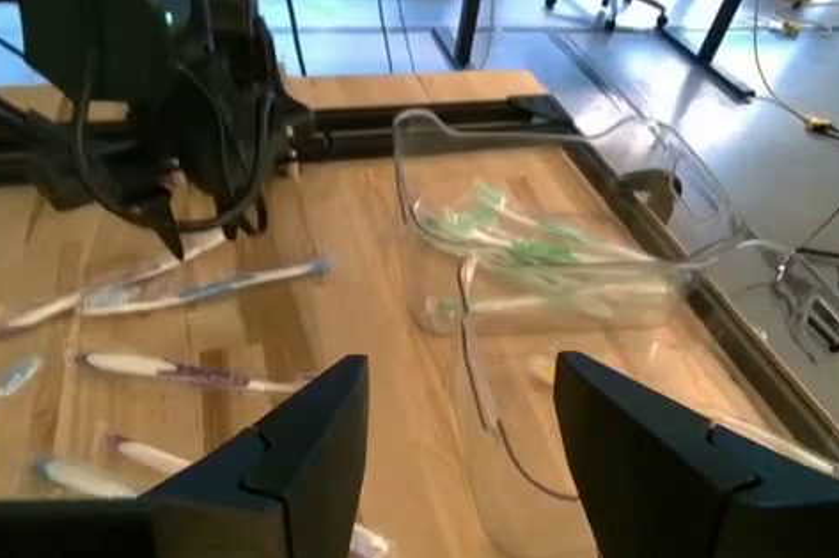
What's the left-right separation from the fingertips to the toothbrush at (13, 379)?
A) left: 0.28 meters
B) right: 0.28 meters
A
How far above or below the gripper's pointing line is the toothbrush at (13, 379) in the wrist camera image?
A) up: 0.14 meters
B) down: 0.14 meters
B
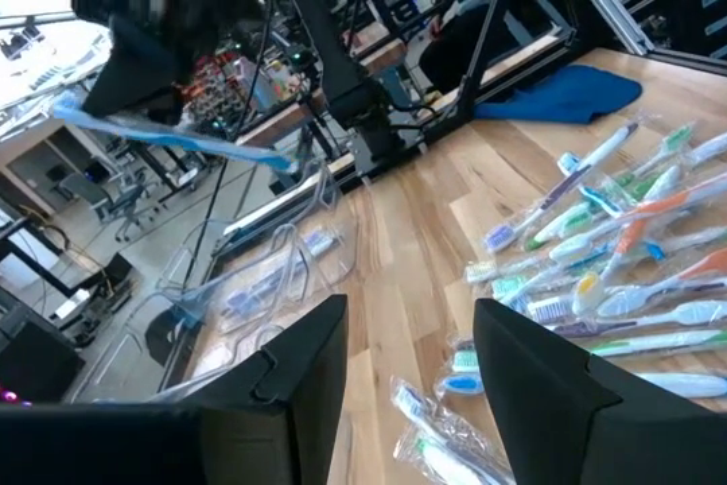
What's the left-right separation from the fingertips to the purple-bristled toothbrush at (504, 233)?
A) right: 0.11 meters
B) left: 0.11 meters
A
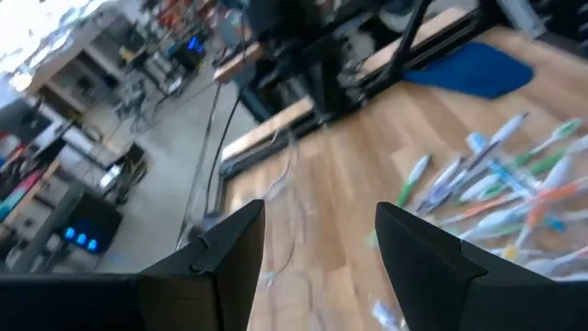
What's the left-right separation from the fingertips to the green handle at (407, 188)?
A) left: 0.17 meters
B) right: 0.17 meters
B
